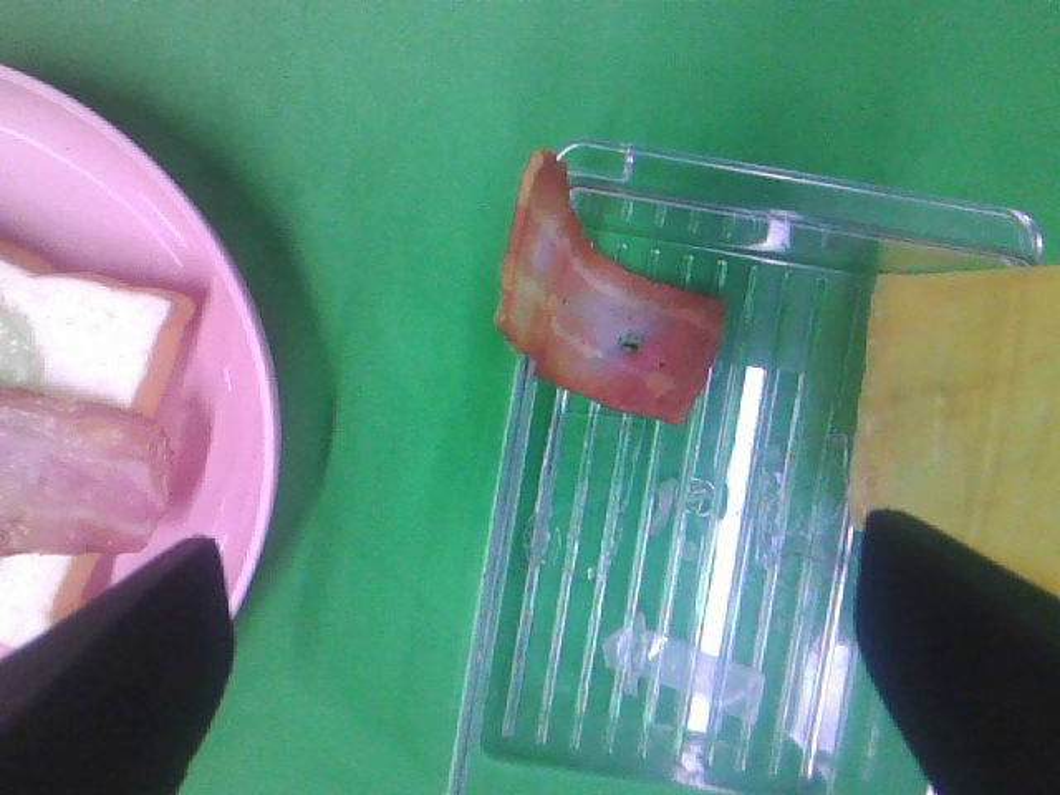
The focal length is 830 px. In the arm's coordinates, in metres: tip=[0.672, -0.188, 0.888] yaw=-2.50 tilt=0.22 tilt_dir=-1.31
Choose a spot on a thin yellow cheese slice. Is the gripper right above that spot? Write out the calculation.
Thin yellow cheese slice: at (958, 409)
Spot straight below the gripper: (482, 391)
Gap right in the picture ≈ 0.130 m
Gap up in the picture ≈ 0.003 m
Picture right, in the arm's axes = (cos(yaw), sin(yaw)) = (cos(-2.50), sin(-2.50)) = (-0.801, -0.598)
Picture up, in the arm's axes = (-sin(yaw), cos(yaw)) = (0.598, -0.801)
Move = gap right · picture right + gap up · picture up = 0.130 · (-0.801, -0.598) + 0.003 · (0.598, -0.801) = (-0.102, -0.080) m
New position = tip + move = (0.672, -0.188) + (-0.102, -0.080) = (0.570, -0.268) m
Length of the move = √((-0.102)² + (-0.080)²) = 0.130 m
Lined up (within 0.02 m)? 0.130 ≥ 0.02, so no
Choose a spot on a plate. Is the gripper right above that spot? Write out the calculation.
Plate: at (86, 199)
Spot straight below the gripper: (482, 391)
Gap right in the picture ≈ -0.115 m
Gap up in the picture ≈ 0.058 m
Picture right, in the arm's axes = (cos(yaw), sin(yaw)) = (cos(-2.50), sin(-2.50)) = (-0.801, -0.598)
Picture up, in the arm's axes = (-sin(yaw), cos(yaw)) = (0.598, -0.801)
Move = gap right · picture right + gap up · picture up = -0.115 · (-0.801, -0.598) + 0.058 · (0.598, -0.801) = (0.127, 0.022) m
New position = tip + move = (0.672, -0.188) + (0.127, 0.022) = (0.799, -0.166) m
Length of the move = √(0.127² + 0.022²) = 0.129 m
Lined up (within 0.02 m)? 0.129 ≥ 0.02, so no
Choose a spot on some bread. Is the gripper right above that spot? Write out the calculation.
Bread: at (108, 335)
Spot straight below the gripper: (482, 391)
Gap right in the picture ≈ -0.105 m
Gap up in the picture ≈ 0.021 m
Picture right, in the arm's axes = (cos(yaw), sin(yaw)) = (cos(-2.50), sin(-2.50)) = (-0.801, -0.598)
Picture up, in the arm's axes = (-sin(yaw), cos(yaw)) = (0.598, -0.801)
Move = gap right · picture right + gap up · picture up = -0.105 · (-0.801, -0.598) + 0.021 · (0.598, -0.801) = (0.097, 0.046) m
New position = tip + move = (0.672, -0.188) + (0.097, 0.046) = (0.769, -0.142) m
Length of the move = √(0.097² + 0.046²) = 0.107 m
Lined up (within 0.02 m)? 0.107 ≥ 0.02, so no
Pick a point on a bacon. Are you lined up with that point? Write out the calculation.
Bacon: at (83, 464)
Spot straight below the gripper: (482, 391)
Gap right in the picture ≈ -0.110 m
Gap up in the picture ≈ -0.014 m
Picture right, in the arm's axes = (cos(yaw), sin(yaw)) = (cos(-2.50), sin(-2.50)) = (-0.801, -0.598)
Picture up, in the arm's axes = (-sin(yaw), cos(yaw)) = (0.598, -0.801)
Move = gap right · picture right + gap up · picture up = -0.110 · (-0.801, -0.598) + (-0.014) · (0.598, -0.801) = (0.080, 0.077) m
New position = tip + move = (0.672, -0.188) + (0.080, 0.077) = (0.752, -0.111) m
Length of the move = √(0.080² + 0.077²) = 0.111 m
Lined up (within 0.02 m)? 0.111 ≥ 0.02, so no
